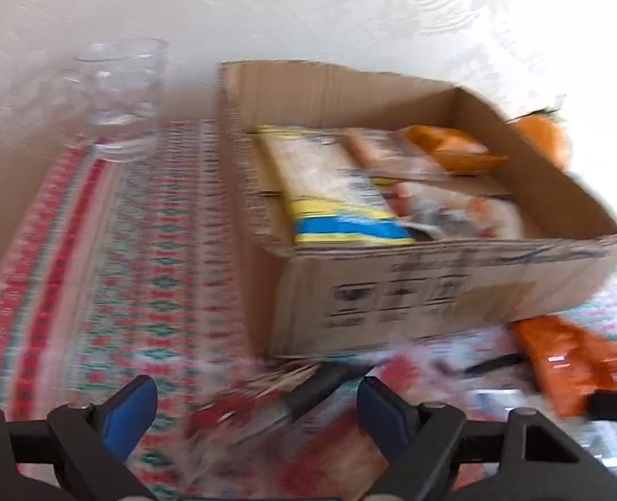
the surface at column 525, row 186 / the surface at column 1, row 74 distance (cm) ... 50
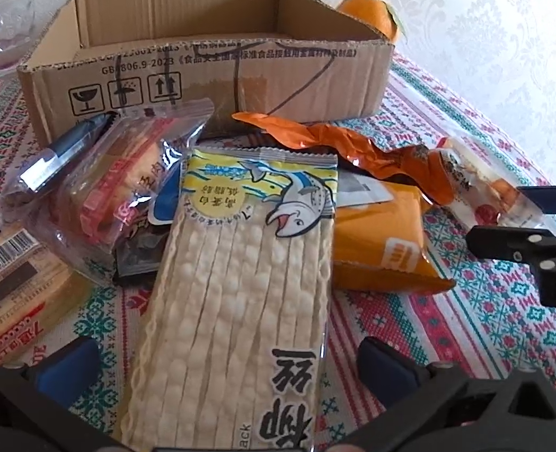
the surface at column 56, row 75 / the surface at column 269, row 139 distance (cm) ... 13
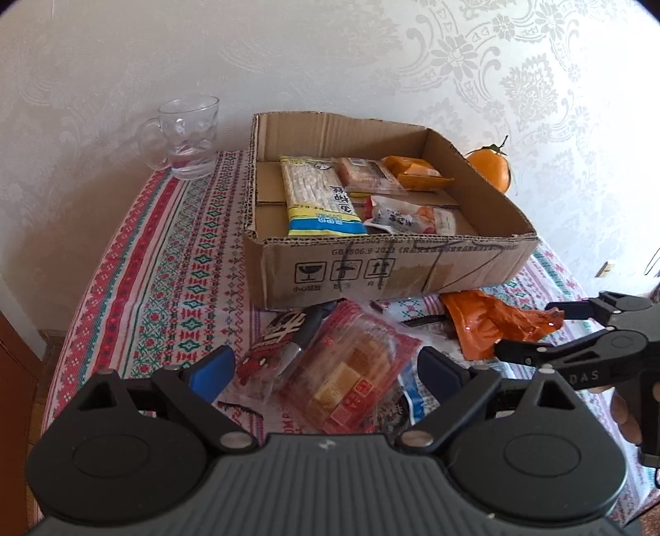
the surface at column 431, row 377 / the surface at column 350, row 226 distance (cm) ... 17
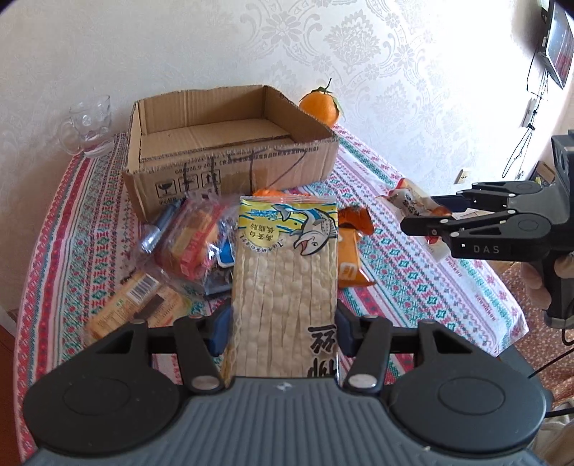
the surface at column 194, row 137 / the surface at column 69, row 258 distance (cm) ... 28
